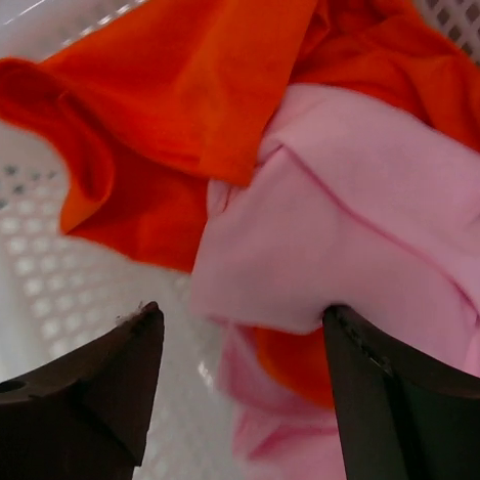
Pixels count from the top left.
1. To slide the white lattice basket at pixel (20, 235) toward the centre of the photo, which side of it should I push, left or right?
left
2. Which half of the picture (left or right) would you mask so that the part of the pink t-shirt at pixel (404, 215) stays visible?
left
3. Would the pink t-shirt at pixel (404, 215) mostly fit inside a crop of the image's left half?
no
